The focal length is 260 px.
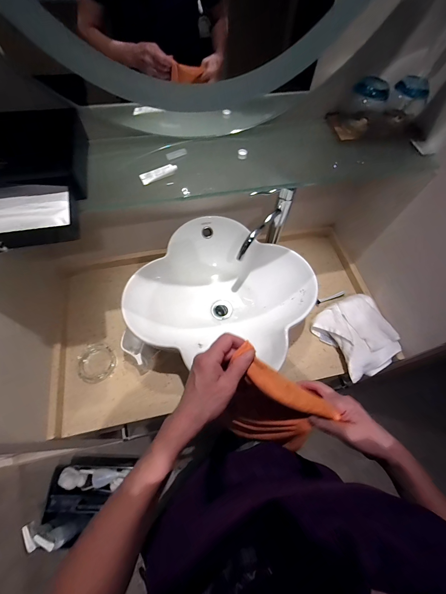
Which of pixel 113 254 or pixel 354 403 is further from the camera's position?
pixel 113 254

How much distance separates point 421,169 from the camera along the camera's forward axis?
60.6cm

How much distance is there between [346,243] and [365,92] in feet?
1.55

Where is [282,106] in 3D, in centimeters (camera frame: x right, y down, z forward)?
(14.2, -45.3, 62.4)

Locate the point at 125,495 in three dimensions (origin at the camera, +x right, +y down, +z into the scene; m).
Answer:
(-0.114, 0.230, 0.305)

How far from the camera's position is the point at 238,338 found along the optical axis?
39.5cm

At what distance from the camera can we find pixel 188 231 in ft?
2.54

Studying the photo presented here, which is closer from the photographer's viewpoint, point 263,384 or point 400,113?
point 263,384

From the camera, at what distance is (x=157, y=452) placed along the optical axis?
0.33m

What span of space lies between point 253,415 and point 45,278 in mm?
686

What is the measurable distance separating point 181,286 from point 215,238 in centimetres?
18.4

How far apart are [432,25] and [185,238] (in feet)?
2.25

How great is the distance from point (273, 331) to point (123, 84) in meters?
0.66

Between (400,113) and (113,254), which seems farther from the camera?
(113,254)

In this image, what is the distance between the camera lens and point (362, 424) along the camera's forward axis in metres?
0.40

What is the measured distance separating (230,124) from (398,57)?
381 millimetres

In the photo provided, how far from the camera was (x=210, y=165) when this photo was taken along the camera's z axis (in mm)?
741

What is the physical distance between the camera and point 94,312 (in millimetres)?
831

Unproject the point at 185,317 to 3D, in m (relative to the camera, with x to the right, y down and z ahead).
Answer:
(-0.112, 0.061, 0.776)

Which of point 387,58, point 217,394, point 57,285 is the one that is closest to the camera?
point 217,394

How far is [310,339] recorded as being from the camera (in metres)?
0.83

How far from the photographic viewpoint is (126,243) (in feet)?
2.72

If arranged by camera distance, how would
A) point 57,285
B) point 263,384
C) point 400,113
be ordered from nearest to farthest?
point 263,384, point 400,113, point 57,285
